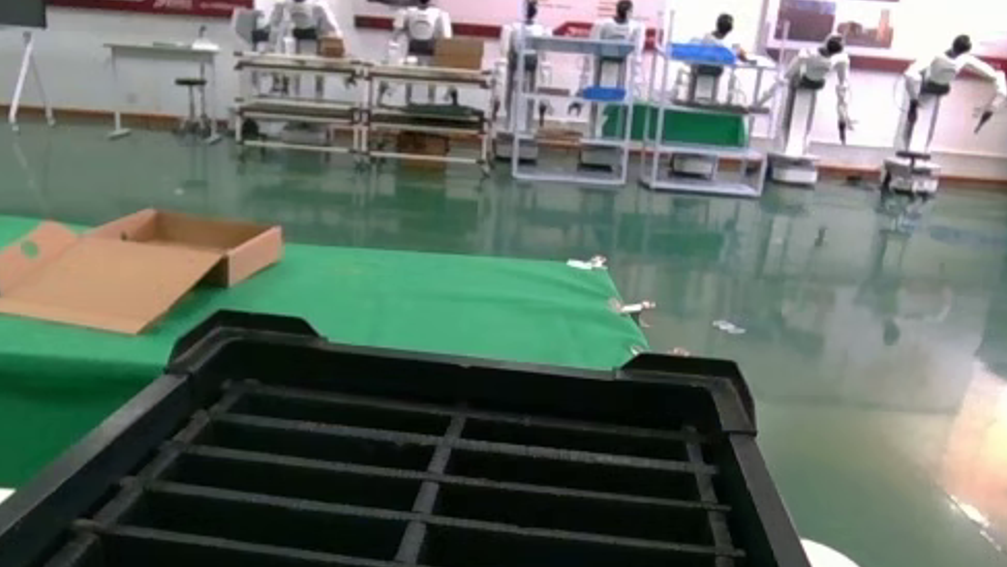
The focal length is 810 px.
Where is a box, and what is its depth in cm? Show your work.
Location: (257, 239)
Edges: (87, 234), (280, 260)
Span in pixels = sqrt((280 - 87)^2 + (260 - 234)^2) = 195 px
Actual span: about 28.8 cm
Depth = focal length * actual span / span in pixels = 810 * 28.8 / 195 = 119.6 cm
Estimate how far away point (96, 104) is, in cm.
763.4
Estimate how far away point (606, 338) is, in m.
1.108
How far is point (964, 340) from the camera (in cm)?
411.1
